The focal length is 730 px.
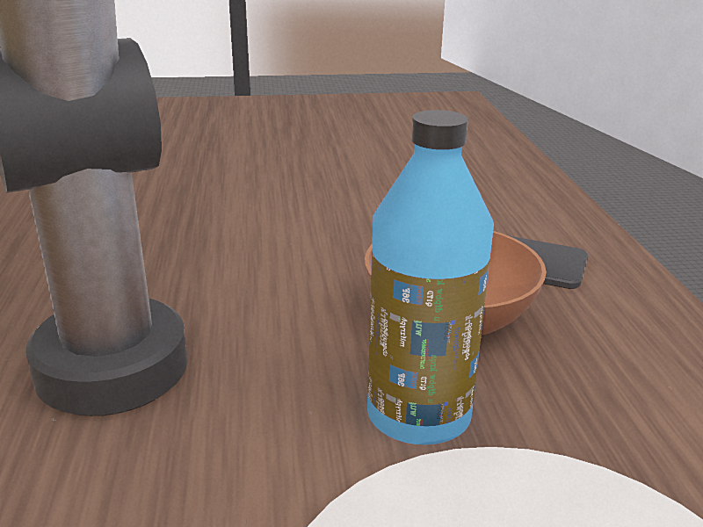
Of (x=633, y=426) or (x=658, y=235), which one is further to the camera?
(x=658, y=235)

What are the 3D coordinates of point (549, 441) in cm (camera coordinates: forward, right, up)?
(46.5, 12.6, -11.3)

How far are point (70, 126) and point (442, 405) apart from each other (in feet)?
0.881

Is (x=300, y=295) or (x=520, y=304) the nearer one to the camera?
(x=520, y=304)

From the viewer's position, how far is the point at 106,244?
0.449m

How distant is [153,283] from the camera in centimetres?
63.7

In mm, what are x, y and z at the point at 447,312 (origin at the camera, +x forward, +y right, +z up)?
(416, 55, -28)

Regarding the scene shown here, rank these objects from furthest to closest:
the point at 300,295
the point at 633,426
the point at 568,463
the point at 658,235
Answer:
1. the point at 658,235
2. the point at 300,295
3. the point at 633,426
4. the point at 568,463

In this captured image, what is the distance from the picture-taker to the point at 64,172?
41.8 cm

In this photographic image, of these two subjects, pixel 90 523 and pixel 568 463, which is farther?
pixel 568 463

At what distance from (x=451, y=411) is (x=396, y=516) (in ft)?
0.271

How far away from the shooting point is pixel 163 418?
47.9 cm

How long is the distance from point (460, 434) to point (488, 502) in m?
0.067

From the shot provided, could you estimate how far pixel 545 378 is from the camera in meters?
0.524

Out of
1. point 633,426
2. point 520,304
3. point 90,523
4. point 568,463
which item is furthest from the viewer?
point 520,304

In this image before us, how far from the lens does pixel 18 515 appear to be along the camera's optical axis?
0.406 m

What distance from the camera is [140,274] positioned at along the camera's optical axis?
0.480m

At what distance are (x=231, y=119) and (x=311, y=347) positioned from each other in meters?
0.597

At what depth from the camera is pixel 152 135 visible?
1.397ft

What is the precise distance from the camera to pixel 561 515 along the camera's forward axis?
1.315 feet

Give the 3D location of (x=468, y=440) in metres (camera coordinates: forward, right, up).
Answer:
(0.465, 0.074, -0.112)

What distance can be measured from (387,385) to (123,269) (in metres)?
0.182
